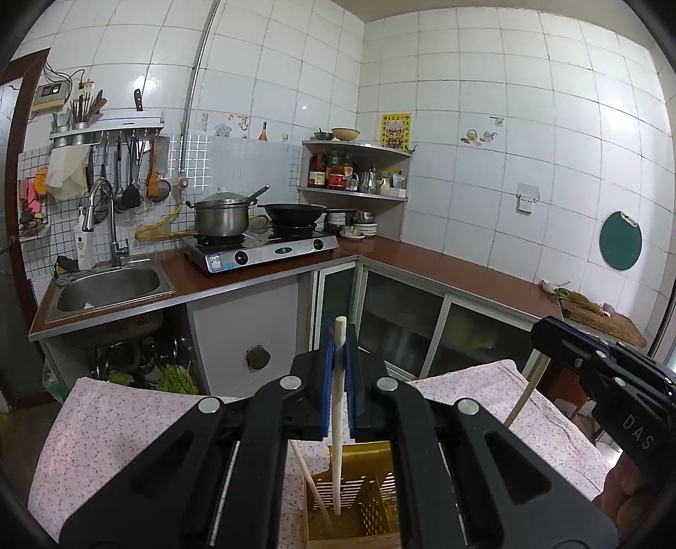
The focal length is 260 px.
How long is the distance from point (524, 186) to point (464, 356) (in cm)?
105.9

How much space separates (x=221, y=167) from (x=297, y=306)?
0.862 meters

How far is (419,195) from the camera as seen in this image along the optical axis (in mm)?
1707

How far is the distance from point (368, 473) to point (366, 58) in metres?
2.526

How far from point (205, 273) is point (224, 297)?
123mm

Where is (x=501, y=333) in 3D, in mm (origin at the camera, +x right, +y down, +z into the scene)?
(742, 288, 992)

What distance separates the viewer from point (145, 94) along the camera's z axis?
0.781 meters

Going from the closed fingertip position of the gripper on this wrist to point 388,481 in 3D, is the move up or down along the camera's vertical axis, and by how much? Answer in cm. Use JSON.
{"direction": "down", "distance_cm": 19.9}

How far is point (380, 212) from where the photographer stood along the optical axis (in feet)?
6.299

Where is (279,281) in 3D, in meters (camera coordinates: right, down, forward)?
(-0.258, 0.051, 1.137)

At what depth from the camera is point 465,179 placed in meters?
1.469

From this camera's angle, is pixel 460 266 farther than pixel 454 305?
Yes

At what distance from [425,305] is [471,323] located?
254 mm

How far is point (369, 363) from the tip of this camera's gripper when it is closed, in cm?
4.1

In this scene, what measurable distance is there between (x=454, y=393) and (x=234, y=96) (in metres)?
1.639

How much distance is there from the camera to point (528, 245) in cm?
127.4

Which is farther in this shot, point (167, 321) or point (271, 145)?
point (271, 145)

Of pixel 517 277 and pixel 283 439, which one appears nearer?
pixel 283 439

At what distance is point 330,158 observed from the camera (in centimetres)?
166.1

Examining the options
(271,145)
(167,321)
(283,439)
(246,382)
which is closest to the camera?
(283,439)

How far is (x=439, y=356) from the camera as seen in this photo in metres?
1.212

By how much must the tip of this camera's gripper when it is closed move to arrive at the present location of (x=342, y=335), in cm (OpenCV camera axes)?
(0.2, -0.6, -2.1)

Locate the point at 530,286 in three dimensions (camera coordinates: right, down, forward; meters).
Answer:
(1.113, 0.096, 1.207)

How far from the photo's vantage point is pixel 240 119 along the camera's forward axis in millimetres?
1232

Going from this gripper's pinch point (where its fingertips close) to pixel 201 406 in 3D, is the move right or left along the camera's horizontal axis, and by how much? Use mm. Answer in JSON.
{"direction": "left", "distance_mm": 41}

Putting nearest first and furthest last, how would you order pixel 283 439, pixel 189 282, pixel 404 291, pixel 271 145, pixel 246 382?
pixel 283 439
pixel 189 282
pixel 246 382
pixel 404 291
pixel 271 145

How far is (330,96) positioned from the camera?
1649mm
